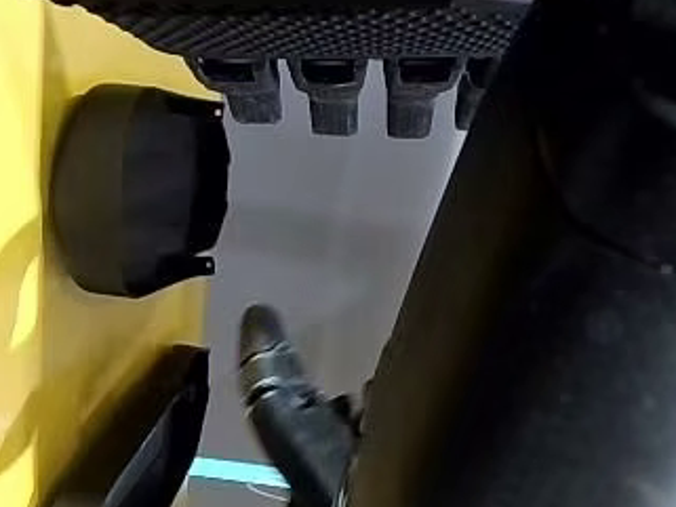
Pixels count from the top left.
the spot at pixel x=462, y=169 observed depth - 6.8 centimeters.
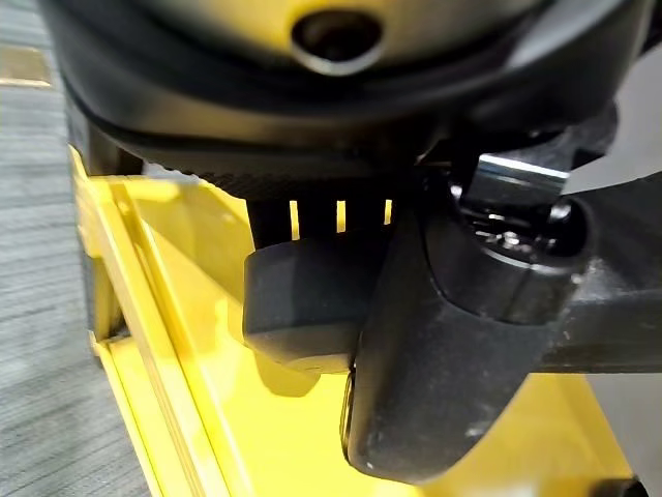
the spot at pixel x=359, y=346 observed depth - 8.3 centimeters.
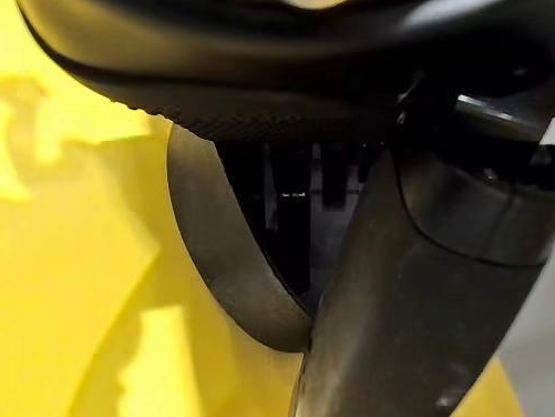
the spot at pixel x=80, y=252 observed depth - 10.8 centimeters.
